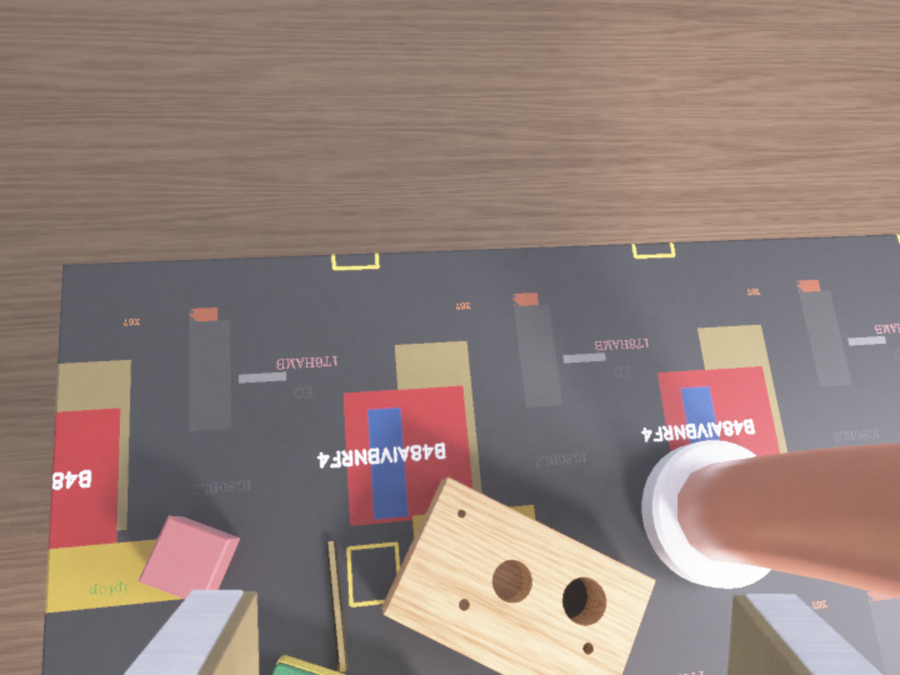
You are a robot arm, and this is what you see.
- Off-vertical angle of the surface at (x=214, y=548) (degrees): 90°
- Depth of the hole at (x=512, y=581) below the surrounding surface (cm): 2.4 centimetres
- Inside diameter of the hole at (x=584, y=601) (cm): 2.6 centimetres
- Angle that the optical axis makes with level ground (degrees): 73°
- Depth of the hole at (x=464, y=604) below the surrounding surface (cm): 0.6 centimetres
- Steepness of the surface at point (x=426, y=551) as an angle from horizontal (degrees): 0°
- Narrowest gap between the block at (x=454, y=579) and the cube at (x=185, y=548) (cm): 9.3 centimetres
